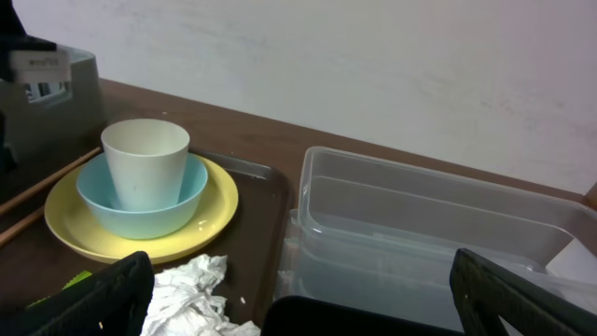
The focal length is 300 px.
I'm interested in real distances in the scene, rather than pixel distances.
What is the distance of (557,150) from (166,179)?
68.8cm

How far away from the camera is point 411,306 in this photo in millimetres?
248

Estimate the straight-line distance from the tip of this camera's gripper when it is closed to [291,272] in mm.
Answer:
206

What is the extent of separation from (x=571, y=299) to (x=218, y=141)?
0.45 metres

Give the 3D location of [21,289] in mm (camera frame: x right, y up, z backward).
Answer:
(-211, -95, -232)

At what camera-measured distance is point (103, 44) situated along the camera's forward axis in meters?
0.58

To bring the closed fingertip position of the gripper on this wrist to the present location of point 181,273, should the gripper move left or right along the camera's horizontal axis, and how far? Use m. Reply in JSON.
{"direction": "left", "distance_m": 0.092}

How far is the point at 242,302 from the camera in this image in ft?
0.85

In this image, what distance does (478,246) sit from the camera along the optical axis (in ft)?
1.22

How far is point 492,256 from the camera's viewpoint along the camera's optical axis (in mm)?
368

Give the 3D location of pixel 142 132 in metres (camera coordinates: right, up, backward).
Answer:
(-0.154, 0.035, -0.302)

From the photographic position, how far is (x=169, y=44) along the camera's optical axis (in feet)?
1.86

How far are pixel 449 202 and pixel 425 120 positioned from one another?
280 millimetres

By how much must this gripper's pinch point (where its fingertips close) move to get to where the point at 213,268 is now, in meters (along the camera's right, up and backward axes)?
(-0.070, -0.052, -0.162)

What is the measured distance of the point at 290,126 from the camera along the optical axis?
1.982ft

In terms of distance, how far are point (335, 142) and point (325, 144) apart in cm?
2.7

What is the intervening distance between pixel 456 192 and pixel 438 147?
0.972 feet

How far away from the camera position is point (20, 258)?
25.3 cm

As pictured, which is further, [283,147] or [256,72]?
[256,72]

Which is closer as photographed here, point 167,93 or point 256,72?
point 256,72

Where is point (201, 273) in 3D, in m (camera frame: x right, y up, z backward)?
(-0.078, -0.088, -0.248)

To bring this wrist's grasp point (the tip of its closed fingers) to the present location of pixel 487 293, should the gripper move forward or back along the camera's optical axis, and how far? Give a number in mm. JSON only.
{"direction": "back", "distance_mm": 22}

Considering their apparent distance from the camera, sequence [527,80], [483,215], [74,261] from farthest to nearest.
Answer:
[527,80] > [483,215] > [74,261]

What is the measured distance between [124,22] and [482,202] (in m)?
0.65

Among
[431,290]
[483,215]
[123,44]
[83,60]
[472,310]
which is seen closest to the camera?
[472,310]

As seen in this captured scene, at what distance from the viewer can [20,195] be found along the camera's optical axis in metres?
0.31

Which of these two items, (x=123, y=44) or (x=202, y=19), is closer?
(x=202, y=19)
